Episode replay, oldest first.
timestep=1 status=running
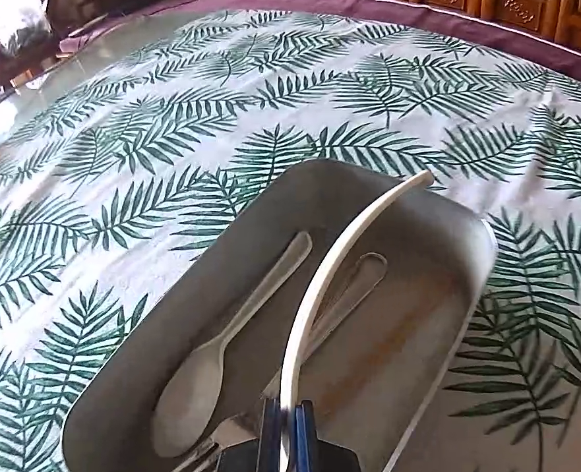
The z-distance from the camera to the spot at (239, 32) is 0.580 meters.
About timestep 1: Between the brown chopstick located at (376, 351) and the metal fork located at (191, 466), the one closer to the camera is the metal fork.
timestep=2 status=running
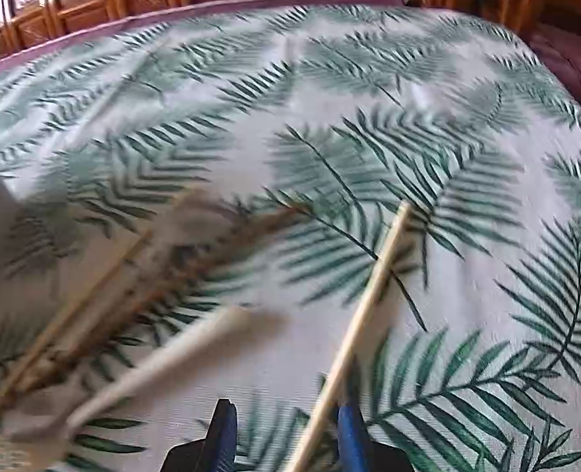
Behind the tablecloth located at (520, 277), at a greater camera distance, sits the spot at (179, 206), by 0.053 meters.
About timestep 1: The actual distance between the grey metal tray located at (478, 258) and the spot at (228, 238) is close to 0.126 meters.
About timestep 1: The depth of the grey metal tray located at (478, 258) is 0.190 meters.
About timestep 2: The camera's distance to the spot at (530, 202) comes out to 0.236 meters.
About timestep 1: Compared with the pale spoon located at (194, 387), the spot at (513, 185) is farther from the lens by 0.097 meters.
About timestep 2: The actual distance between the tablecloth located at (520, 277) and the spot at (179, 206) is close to 0.205 meters.
